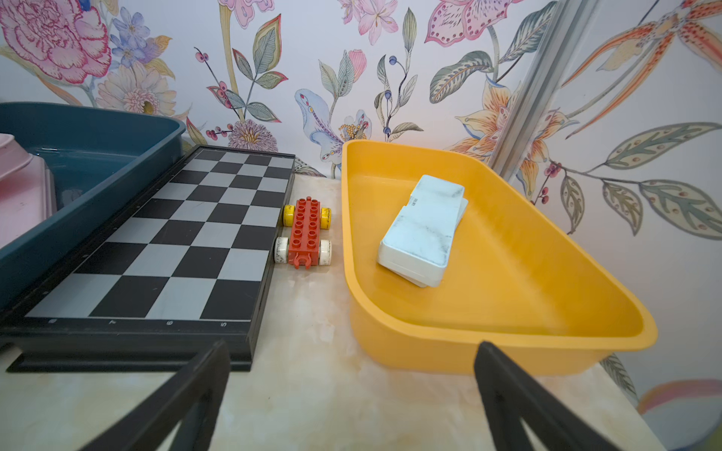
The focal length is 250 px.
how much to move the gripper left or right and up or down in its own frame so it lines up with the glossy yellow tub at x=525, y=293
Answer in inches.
Go 7.9 inches to the right and 4.7 inches down.
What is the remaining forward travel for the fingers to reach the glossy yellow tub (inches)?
6.5 inches ahead.
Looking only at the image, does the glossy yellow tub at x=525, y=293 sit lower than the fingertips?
No.
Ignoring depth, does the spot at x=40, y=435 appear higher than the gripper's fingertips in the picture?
No.
